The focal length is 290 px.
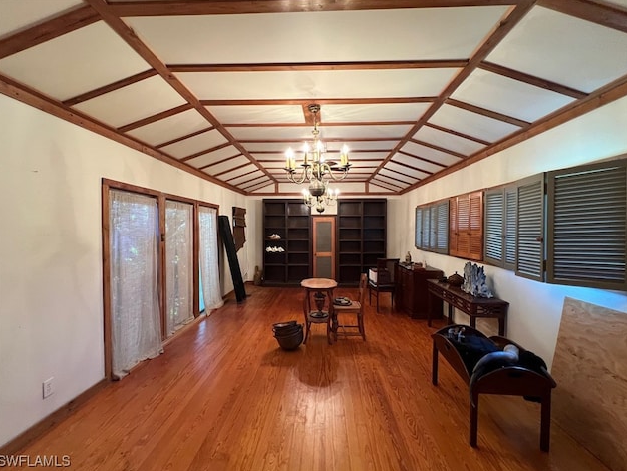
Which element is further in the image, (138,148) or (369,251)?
(369,251)

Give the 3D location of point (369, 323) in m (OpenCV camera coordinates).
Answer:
(0.90, 1.42, 4.63)

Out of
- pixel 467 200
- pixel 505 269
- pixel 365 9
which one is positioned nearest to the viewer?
pixel 365 9

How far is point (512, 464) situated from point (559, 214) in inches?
68.5

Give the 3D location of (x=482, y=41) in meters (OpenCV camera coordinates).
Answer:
(1.07, -1.23, 1.82)

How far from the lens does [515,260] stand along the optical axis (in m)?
2.72

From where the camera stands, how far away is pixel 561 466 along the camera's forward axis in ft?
6.05

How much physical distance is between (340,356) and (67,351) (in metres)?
2.61

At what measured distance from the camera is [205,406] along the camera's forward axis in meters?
2.46

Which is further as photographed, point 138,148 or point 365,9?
point 138,148

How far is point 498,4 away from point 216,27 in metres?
1.56

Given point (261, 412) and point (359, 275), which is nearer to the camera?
point (261, 412)

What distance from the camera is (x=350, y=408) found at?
242 centimetres

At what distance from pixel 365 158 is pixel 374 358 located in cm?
320

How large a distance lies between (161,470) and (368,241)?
20.9 ft

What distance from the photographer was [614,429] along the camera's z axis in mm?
1834

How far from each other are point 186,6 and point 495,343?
3.24 meters

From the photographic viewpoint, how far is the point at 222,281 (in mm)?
6099

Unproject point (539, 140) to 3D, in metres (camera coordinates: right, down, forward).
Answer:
(2.11, -0.89, 2.68)

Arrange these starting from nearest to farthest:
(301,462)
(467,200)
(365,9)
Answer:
(365,9) → (301,462) → (467,200)

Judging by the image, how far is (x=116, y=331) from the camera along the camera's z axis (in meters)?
2.90

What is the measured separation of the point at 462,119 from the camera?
9.73 ft

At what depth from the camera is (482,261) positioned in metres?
3.54
